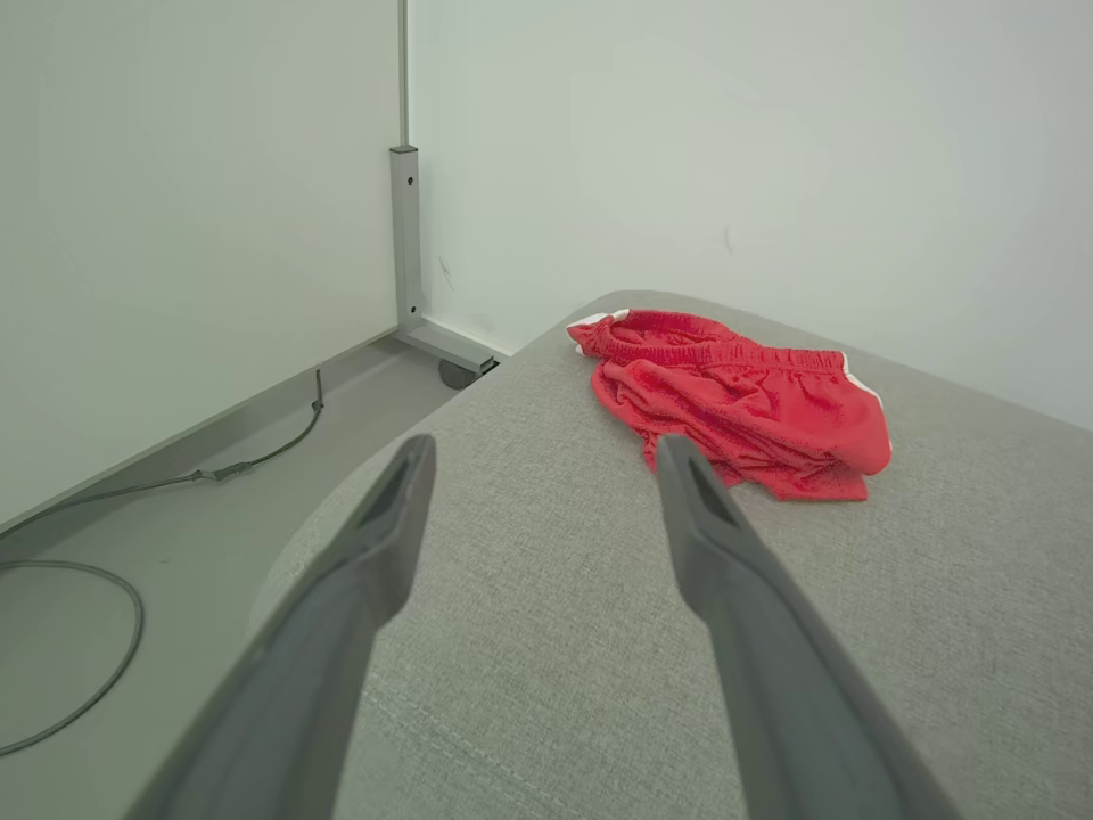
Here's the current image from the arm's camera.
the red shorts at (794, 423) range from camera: 31.3 cm
